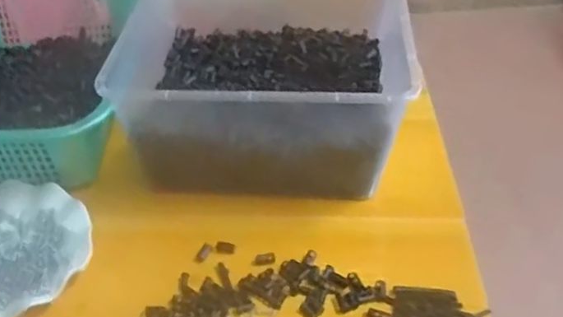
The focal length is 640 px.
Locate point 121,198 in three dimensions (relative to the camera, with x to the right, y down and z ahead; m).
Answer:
(-0.166, 0.041, 0.648)

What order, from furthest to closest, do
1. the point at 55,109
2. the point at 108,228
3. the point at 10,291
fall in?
1. the point at 55,109
2. the point at 108,228
3. the point at 10,291

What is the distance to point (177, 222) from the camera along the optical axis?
63.2 centimetres

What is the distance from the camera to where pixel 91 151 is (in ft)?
2.25

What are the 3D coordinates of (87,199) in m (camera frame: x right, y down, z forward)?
(-0.200, 0.042, 0.643)

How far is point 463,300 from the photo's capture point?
1.872ft

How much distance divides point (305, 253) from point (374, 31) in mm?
325

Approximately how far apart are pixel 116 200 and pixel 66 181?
75 mm

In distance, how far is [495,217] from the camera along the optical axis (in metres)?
1.49

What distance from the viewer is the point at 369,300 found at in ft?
1.87

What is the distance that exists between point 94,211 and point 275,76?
263 millimetres

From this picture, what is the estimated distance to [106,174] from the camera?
2.247ft

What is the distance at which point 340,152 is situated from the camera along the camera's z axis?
632 millimetres

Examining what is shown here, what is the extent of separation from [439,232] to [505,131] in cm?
96.8

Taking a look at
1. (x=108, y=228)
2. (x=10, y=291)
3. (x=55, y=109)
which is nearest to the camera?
(x=10, y=291)

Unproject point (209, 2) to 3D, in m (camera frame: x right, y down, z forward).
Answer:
(-0.131, -0.278, 1.141)

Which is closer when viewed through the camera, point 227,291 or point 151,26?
point 227,291

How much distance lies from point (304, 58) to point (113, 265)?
34.4cm

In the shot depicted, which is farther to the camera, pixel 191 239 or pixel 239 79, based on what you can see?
pixel 239 79

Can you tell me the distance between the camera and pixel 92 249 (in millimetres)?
592

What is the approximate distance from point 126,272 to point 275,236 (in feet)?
0.48

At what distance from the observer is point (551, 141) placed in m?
1.49
